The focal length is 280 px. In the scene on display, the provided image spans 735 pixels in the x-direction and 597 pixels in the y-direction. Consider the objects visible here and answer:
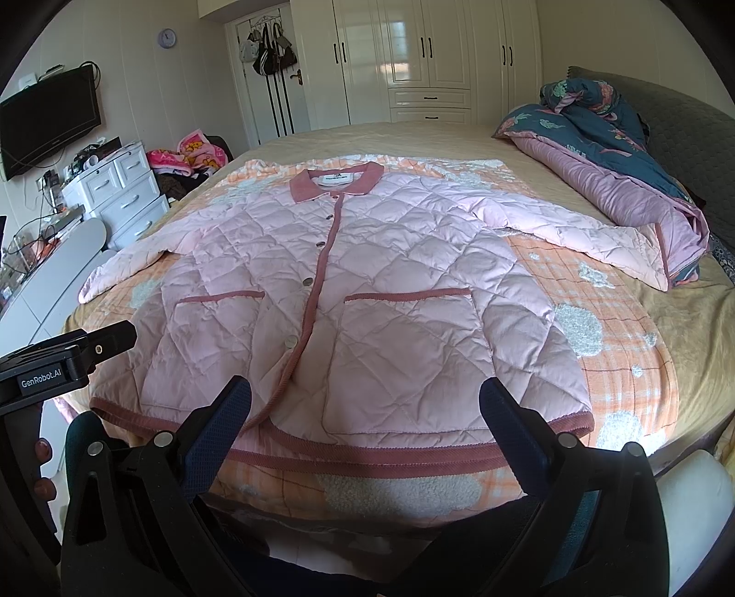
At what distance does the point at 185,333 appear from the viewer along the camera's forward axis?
289mm

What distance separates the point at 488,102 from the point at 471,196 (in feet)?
8.36

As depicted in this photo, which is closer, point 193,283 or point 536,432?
point 536,432

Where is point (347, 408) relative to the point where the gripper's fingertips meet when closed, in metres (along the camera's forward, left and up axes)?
(0.088, 0.016, -0.050)

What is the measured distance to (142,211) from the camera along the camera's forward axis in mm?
1217

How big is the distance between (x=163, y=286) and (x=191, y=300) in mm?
91

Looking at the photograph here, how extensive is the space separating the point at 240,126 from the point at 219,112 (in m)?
0.49

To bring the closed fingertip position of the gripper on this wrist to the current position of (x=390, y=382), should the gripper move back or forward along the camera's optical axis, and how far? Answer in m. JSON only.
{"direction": "forward", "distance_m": 0.102}

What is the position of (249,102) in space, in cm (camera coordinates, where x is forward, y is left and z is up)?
(258.8, 141.9, 243.3)

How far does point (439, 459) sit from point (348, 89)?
2.88 meters

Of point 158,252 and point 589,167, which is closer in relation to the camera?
point 158,252

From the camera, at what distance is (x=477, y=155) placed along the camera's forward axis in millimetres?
866

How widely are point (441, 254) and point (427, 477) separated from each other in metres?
0.27

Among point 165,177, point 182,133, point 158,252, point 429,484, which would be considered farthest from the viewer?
point 182,133

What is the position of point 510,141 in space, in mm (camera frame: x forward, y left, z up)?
(1138, -744, 824)

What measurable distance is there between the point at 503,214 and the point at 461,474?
39.5 cm

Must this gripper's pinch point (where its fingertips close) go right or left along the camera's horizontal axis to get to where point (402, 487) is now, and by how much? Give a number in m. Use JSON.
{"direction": "right", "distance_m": 0.028}

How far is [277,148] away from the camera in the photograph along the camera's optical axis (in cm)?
125.0

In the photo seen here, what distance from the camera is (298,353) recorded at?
0.26 metres

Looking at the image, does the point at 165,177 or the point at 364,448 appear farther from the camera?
the point at 165,177

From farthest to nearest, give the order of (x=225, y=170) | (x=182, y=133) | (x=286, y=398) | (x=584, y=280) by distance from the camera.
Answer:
(x=182, y=133) → (x=225, y=170) → (x=584, y=280) → (x=286, y=398)

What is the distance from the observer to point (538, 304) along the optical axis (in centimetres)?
25.9

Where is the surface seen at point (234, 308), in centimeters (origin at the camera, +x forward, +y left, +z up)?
(31.1, 15.6, -0.9)

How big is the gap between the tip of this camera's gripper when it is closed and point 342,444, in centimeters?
10.6

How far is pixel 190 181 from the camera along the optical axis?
1.50m

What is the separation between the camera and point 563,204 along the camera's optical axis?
0.55 meters

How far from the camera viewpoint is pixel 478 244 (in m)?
0.36
